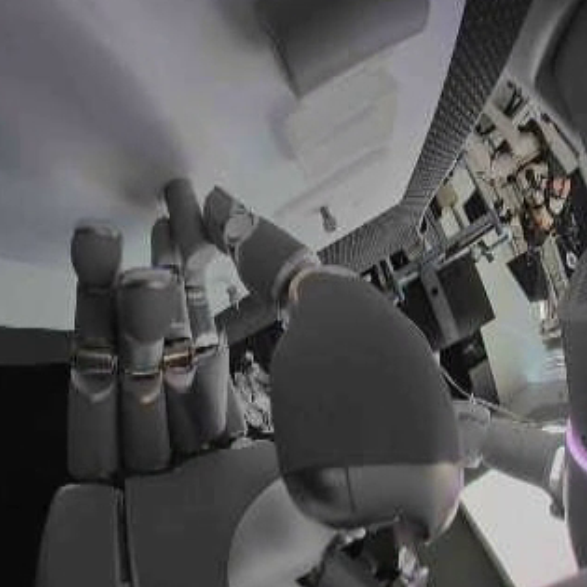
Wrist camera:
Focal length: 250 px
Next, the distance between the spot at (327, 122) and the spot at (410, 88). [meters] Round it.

0.07 meters.

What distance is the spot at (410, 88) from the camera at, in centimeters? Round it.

15 centimeters.

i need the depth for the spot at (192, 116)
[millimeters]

101 millimeters.

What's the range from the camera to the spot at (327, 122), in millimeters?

145 millimeters.

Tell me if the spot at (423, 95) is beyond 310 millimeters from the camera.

No.

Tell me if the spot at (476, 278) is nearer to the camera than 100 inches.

Yes.

